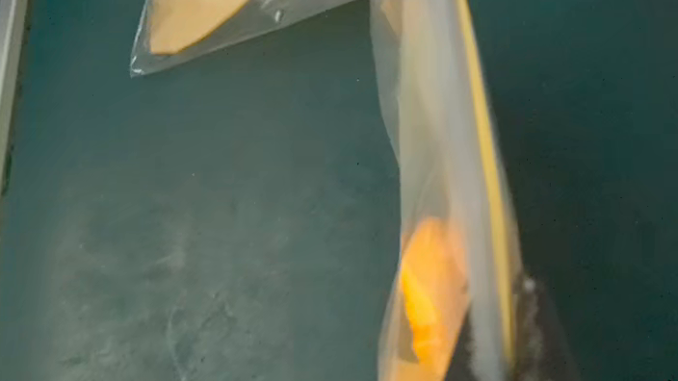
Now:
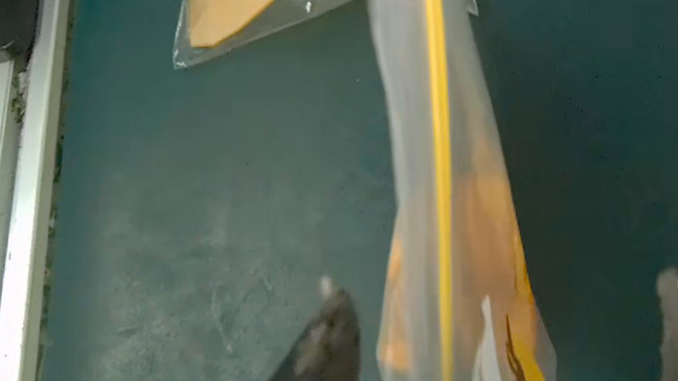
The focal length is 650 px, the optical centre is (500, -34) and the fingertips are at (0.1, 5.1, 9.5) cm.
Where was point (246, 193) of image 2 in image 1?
[209, 211]
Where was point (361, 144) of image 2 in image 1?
[334, 160]
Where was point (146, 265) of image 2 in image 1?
[97, 287]
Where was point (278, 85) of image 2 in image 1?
[246, 96]
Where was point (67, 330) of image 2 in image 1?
[6, 359]
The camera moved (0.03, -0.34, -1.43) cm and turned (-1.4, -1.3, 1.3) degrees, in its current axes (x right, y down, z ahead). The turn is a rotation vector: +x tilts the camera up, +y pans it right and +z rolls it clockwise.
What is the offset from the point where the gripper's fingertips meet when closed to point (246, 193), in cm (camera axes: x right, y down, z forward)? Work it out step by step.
Same point in image 1: (209, 211)
Lens distortion: small
With the camera's turn undone = (209, 211) rotated by (1.4, 1.3, -1.3) degrees = (234, 197)
Shift in x = 234 - 246 = -12 px
Pixels from centre = 234 - 500 = -266 px
Depth = (focal length · move right - pixels from centre · move ahead) / shift = (650 · 0.03 - (-266) · (-1.43)) / (-12) = (19.5 - 380.38) / (-12) = -360.88 / (-12) = 30.1 cm
Right of the camera ≈ -11.8 cm
Down from the camera ≈ 9.8 cm
Offset = (right, down, depth) - fingertips = (-11.8, 9.8, 30.1) - (0.1, 5.1, 9.5) = (-11.9, 4.7, 20.6) cm
If I closed now, would that point be between the fingertips? no
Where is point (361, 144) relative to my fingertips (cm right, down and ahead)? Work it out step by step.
Same point in image 1: (334, 160)
Lens distortion: small
With the camera's turn undone = (334, 160) rotated by (1.4, 1.3, -1.3) degrees = (355, 145)
Shift in x = 355 - 361 = -6 px, too small to triangulate
Depth ≈ 31.6 cm
Right of the camera ≈ -6.8 cm
Down from the camera ≈ 8.1 cm
Offset = (right, down, depth) - fingertips = (-6.8, 8.1, 31.6) - (0.1, 5.1, 9.5) = (-6.9, 3.0, 22.1) cm
If I closed now, would that point be between the fingertips? no
